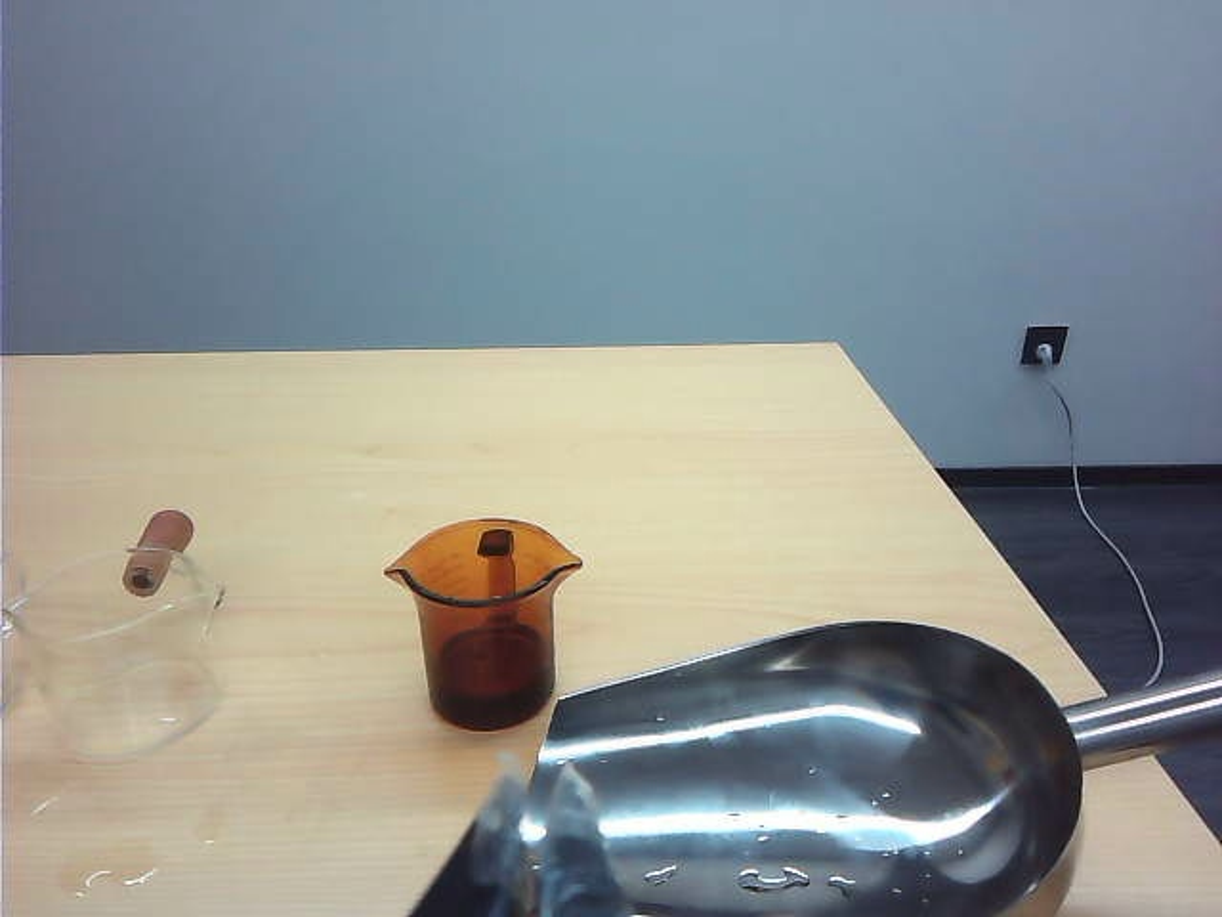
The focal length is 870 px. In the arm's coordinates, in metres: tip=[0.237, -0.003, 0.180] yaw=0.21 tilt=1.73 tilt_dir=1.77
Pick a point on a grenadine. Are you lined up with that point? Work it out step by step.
Grenadine: pixel (493, 679)
Going straight down, the gripper lands: below the picture
Offset right in the picture ≈ -0.042 m
Offset up in the picture ≈ 0.188 m
Picture right, in the arm's axes = (cos(yaw), sin(yaw)) = (cos(0.21), sin(0.21)) = (0.978, 0.208)
Picture up, in the arm's axes = (-sin(yaw), cos(yaw)) = (-0.208, 0.978)
Move = offset right · picture right + offset up · picture up = -0.042 · (0.978, 0.208) + 0.188 · (-0.208, 0.978) = (-0.080, 0.175) m
Goal = tip + move = (0.237, -0.003) + (-0.080, 0.175) = (0.157, 0.172) m
Length of the move = √((-0.080)² + 0.175²) = 0.192 m
Lined up (within 0.02 m)? 0.192 ≥ 0.02, so no
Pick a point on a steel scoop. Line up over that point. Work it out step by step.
Steel scoop: pixel (841, 763)
Going straight down, the gripper lands: below the picture
Offset right in the picture ≈ 0.077 m
Offset up in the picture ≈ 0.152 m
Picture right, in the arm's axes = (cos(yaw), sin(yaw)) = (cos(0.21), sin(0.21)) = (0.978, 0.208)
Picture up, in the arm's axes = (-sin(yaw), cos(yaw)) = (-0.208, 0.978)
Move = offset right · picture right + offset up · picture up = 0.077 · (0.978, 0.208) + 0.152 · (-0.208, 0.978) = (0.044, 0.165) m
Goal = tip + move = (0.237, -0.003) + (0.044, 0.165) = (0.281, 0.162) m
Length of the move = √(0.044² + 0.165²) = 0.171 m
Lined up to begin with (within 0.02 m)? 0.171 ≥ 0.02, so no
